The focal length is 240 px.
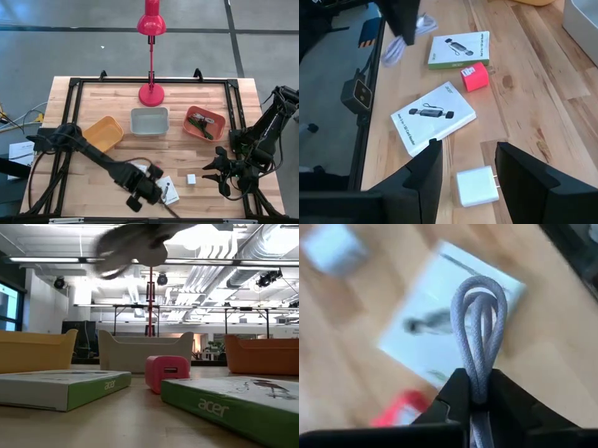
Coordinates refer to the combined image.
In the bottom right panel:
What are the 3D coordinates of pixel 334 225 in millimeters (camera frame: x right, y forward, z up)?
(-107, 232, 104)

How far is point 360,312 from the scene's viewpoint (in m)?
0.252

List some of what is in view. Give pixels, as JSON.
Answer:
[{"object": "coiled pale grey cable", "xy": [479, 317]}]

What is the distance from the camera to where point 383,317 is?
0.245m

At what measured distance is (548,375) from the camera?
205mm

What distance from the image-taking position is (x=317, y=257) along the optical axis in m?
0.232

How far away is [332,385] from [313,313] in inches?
3.16

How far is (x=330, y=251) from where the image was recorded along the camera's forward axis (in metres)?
0.232

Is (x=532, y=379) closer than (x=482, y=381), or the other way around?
(x=482, y=381)

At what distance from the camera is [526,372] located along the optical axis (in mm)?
208

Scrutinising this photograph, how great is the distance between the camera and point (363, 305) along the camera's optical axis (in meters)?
0.252

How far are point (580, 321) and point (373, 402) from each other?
0.208 meters

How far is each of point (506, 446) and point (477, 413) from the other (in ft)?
0.065

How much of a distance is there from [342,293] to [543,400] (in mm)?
225

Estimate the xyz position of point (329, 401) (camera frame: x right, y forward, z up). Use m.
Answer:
(-0.121, 0.249, -0.068)

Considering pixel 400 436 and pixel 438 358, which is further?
pixel 438 358

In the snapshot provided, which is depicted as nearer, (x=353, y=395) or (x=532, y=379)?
(x=532, y=379)

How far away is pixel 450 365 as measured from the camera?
20.7 centimetres
